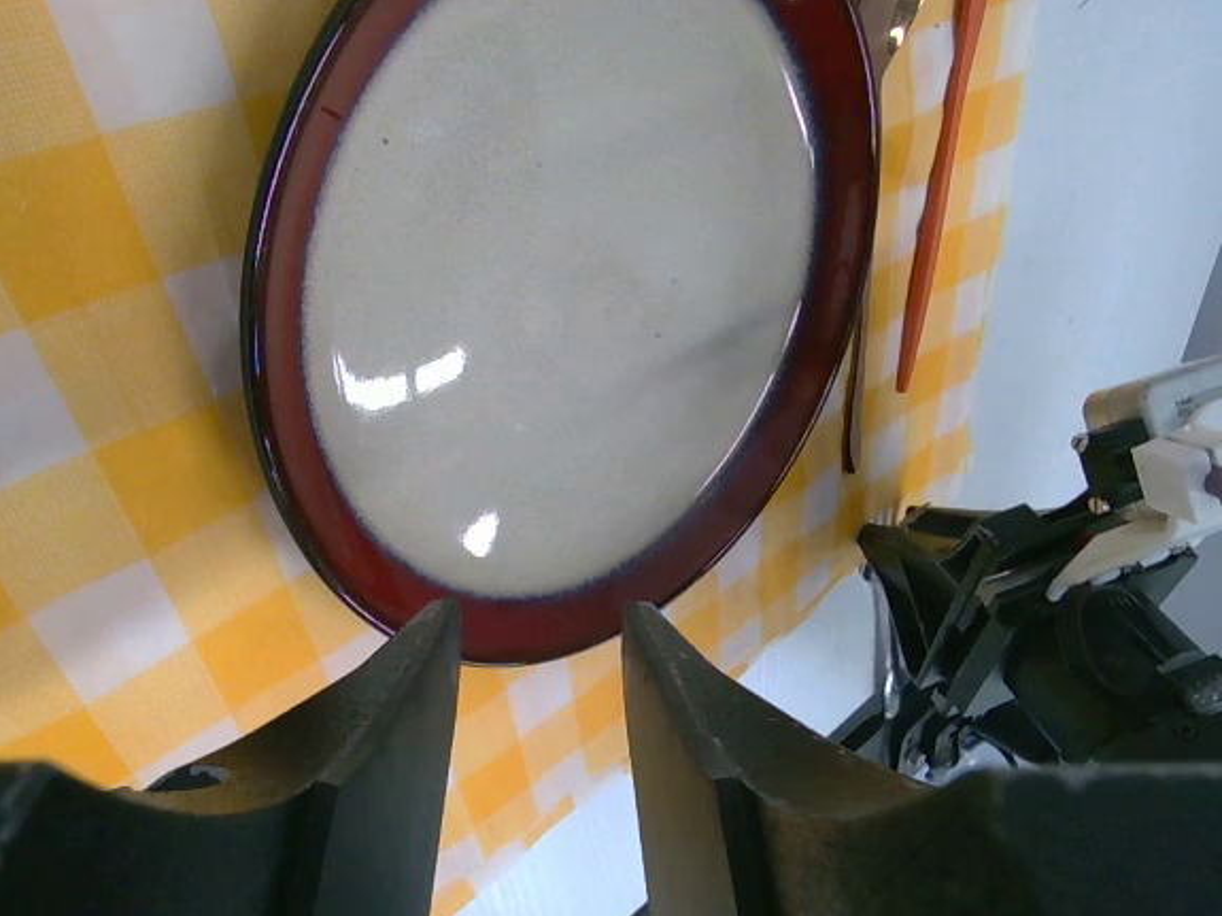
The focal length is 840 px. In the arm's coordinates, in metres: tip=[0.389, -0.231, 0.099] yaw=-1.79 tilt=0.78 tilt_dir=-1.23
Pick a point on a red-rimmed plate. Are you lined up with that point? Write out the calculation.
Red-rimmed plate: at (321, 294)
Where the gripper would land, going straight down: (351, 487)
Error right in the image ~ -0.002 m
Error up in the image ~ 0.046 m
Image right, in the arm's axes = (cos(yaw), sin(yaw)) = (cos(-1.79), sin(-1.79)) = (-0.217, -0.976)
Image up, in the arm's axes = (-sin(yaw), cos(yaw)) = (0.976, -0.217)
Move = error right * image right + error up * image up = -0.002 * (-0.217, -0.976) + 0.046 * (0.976, -0.217) = (0.045, -0.008) m
New position = tip + move = (0.389, -0.231) + (0.045, -0.008) = (0.434, -0.239) m
Distance to move = sqrt(0.045**2 + (-0.008)**2) = 0.046 m
Lined up (within 0.02 m)? 0.046 >= 0.02, so no
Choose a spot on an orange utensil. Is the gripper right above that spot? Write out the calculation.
Orange utensil: at (917, 307)
Where the gripper would land, going straight down: (351, 487)
Error right in the image ~ 0.254 m
Error up in the image ~ 0.001 m
Image right, in the arm's axes = (cos(yaw), sin(yaw)) = (cos(-1.79), sin(-1.79)) = (-0.217, -0.976)
Image up, in the arm's axes = (-sin(yaw), cos(yaw)) = (0.976, -0.217)
Move = error right * image right + error up * image up = 0.254 * (-0.217, -0.976) + 0.001 * (0.976, -0.217) = (-0.054, -0.248) m
New position = tip + move = (0.389, -0.231) + (-0.054, -0.248) = (0.335, -0.479) m
Distance to move = sqrt((-0.054)**2 + (-0.248)**2) = 0.254 m
Lined up (within 0.02 m)? 0.254 >= 0.02, so no
